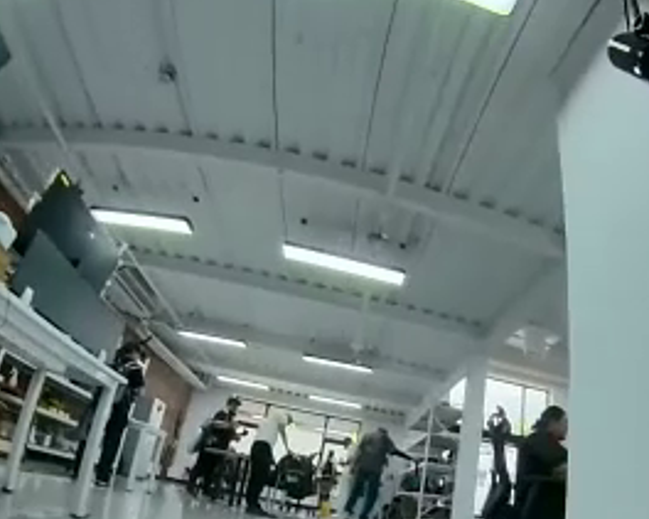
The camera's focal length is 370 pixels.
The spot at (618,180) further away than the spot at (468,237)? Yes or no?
no
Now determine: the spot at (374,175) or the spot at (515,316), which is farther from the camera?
The spot at (515,316) lies farther out.
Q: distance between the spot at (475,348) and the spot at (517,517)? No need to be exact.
They're about 11 feet apart.
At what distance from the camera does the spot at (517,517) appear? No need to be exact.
Close to 6 feet.
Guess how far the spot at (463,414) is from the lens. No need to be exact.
Approximately 15 feet.
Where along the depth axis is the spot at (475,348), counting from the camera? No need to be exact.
That's 16 feet.
